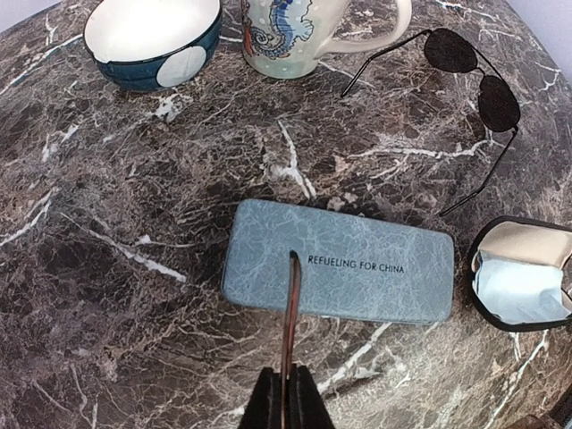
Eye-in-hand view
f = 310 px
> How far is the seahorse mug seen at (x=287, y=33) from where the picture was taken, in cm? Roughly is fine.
20
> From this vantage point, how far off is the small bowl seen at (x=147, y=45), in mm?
183
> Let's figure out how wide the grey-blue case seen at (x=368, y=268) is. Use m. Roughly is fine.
0.07
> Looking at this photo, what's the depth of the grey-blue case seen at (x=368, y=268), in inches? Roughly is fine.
7
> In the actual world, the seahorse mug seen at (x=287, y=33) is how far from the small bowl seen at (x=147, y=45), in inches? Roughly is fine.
4
